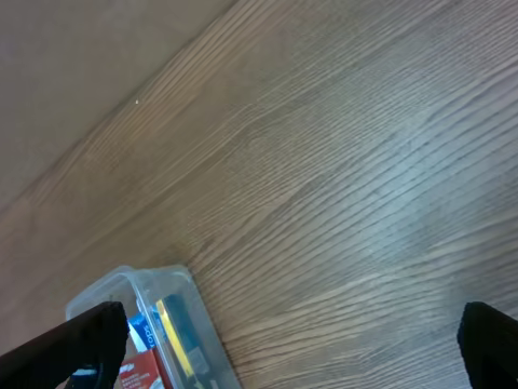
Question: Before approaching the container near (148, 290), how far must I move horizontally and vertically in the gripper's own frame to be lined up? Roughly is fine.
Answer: Left: 6 inches and down: 8 inches

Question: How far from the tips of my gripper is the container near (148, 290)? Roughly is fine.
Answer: About 14 inches

